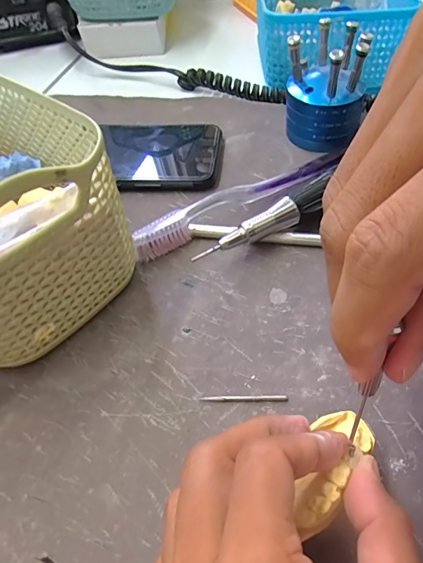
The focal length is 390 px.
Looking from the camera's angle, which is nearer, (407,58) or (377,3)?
(407,58)

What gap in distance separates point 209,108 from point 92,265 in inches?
8.69

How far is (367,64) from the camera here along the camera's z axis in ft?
1.14

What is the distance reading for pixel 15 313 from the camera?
0.613 feet

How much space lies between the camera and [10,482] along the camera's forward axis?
0.590ft

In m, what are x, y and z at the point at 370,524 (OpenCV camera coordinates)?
(0.053, 0.081, 0.115)

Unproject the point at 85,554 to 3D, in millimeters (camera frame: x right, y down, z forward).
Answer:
(-49, 110, 155)

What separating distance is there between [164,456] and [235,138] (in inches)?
10.01

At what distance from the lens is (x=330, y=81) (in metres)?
0.28

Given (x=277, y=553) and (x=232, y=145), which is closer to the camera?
(x=277, y=553)

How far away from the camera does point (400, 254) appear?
0.07 meters

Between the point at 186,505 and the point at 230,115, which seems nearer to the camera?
the point at 186,505

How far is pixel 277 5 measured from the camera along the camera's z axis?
0.43 metres

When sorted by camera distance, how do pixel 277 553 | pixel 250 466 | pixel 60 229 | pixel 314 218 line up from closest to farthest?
pixel 277 553, pixel 250 466, pixel 60 229, pixel 314 218

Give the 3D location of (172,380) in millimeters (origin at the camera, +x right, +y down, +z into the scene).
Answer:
(-18, 52, 200)

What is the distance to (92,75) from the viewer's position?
0.44 m

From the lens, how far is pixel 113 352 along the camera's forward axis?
0.22 m

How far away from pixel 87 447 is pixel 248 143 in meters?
0.25

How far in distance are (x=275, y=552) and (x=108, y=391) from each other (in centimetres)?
13.2

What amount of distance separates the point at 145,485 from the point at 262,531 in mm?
90

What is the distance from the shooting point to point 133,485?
0.555 ft

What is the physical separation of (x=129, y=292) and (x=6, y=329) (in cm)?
7.0

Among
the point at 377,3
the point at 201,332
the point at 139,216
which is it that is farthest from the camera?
the point at 377,3
